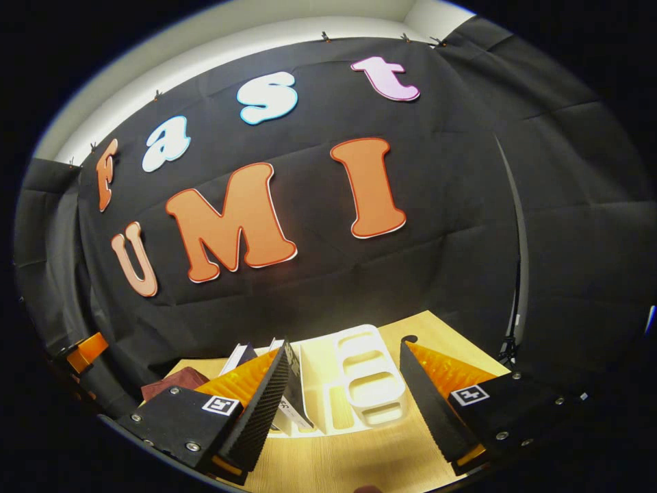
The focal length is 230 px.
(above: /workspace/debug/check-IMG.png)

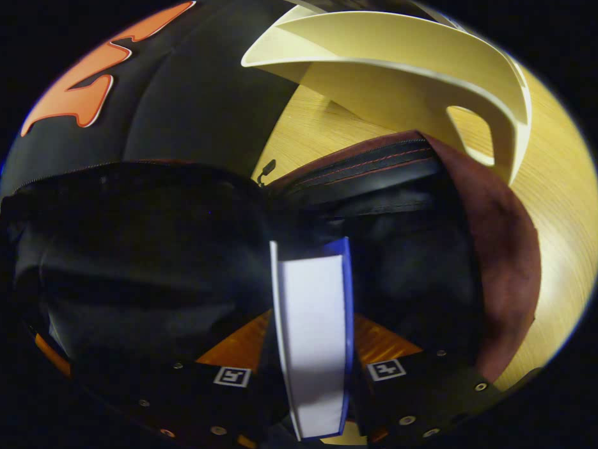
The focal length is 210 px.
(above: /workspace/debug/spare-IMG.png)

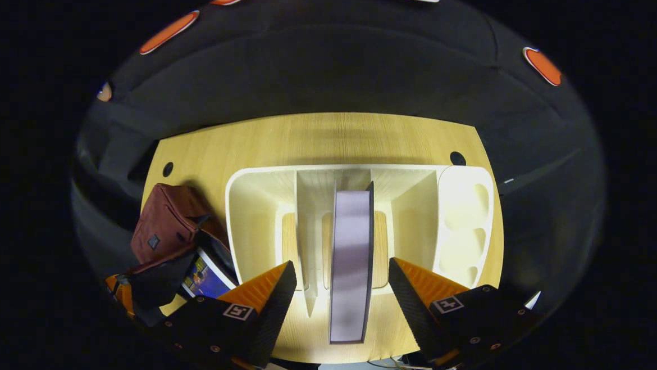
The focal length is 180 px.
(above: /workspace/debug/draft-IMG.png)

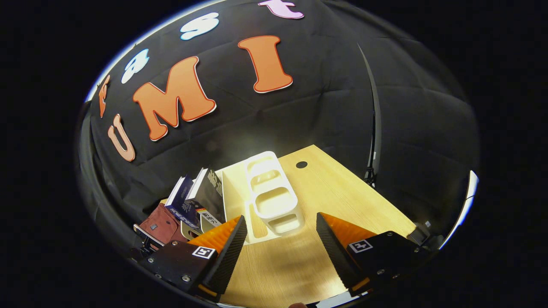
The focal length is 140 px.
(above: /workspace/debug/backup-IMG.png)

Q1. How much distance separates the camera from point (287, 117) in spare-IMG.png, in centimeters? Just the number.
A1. 40.2

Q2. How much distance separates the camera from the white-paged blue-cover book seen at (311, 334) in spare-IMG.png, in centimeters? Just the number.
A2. 8.4

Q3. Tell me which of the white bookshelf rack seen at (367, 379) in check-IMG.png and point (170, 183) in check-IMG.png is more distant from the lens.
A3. point (170, 183) in check-IMG.png

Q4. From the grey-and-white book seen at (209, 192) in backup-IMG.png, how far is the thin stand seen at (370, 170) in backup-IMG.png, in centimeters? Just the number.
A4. 98.2

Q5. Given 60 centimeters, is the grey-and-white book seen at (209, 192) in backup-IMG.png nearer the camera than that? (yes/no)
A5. yes

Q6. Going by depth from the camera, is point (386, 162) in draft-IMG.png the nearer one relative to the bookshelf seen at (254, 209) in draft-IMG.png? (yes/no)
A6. no

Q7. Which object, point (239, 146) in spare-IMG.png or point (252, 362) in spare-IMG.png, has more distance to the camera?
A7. point (239, 146) in spare-IMG.png

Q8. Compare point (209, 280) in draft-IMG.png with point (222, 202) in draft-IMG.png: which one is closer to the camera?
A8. point (209, 280) in draft-IMG.png

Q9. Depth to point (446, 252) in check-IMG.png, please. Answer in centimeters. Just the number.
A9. 65.1

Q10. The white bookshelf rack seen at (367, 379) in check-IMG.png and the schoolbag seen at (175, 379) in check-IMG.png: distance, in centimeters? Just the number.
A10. 58.9

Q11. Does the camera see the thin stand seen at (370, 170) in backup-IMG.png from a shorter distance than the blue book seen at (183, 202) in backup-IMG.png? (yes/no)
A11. no

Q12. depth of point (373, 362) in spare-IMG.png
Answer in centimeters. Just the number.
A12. 6.3

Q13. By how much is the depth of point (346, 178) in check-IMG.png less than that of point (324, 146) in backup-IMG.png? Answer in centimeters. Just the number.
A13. 19.1

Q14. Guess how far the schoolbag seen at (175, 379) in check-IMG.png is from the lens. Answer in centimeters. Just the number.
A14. 43.0

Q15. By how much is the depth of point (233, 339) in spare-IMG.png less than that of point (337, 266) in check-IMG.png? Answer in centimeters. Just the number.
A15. 52.6

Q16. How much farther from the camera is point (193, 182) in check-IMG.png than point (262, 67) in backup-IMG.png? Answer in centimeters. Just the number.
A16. 10.9

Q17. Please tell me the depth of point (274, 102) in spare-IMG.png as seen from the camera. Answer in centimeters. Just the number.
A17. 38.0

